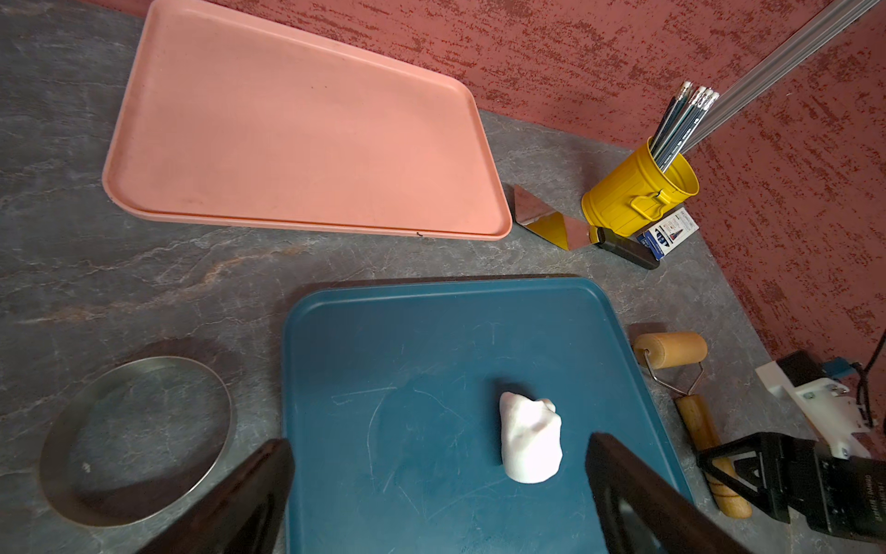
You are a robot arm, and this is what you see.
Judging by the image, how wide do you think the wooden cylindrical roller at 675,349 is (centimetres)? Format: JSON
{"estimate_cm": 3.8}
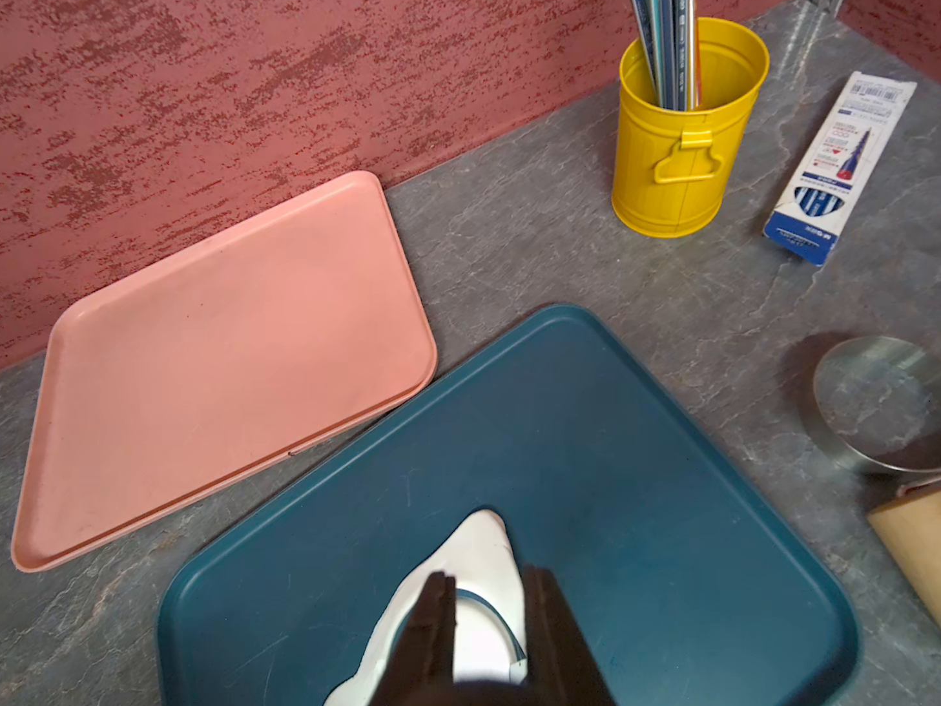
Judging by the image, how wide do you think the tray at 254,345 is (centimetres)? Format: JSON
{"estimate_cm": 38.1}
